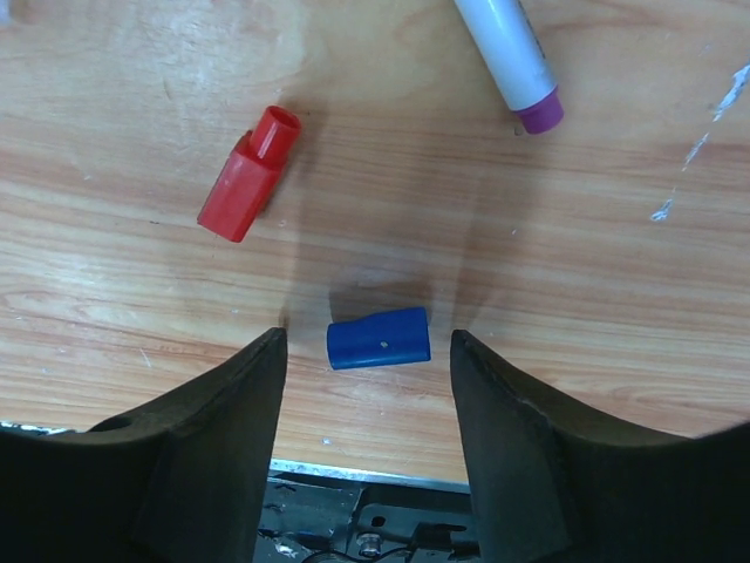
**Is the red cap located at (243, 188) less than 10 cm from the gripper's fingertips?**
Yes

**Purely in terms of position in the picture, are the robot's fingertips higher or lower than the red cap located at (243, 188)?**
Lower

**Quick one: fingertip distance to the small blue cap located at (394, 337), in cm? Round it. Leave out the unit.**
2

